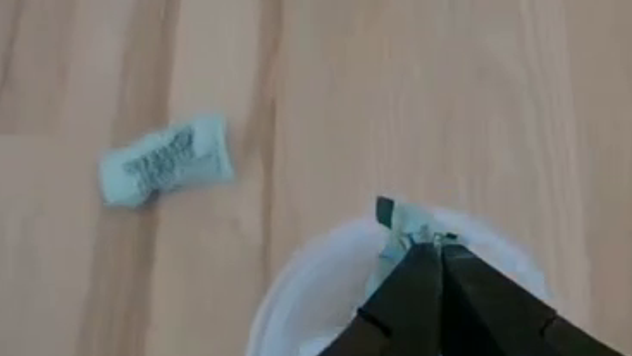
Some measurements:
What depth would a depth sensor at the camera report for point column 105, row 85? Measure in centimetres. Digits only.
27.1
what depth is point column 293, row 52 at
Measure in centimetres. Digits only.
26.9
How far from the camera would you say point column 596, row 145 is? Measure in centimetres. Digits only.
25.3
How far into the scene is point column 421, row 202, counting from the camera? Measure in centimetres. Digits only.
25.1
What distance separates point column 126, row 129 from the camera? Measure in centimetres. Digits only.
26.6
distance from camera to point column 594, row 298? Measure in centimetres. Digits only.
23.8
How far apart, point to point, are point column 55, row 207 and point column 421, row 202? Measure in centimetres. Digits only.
16.2
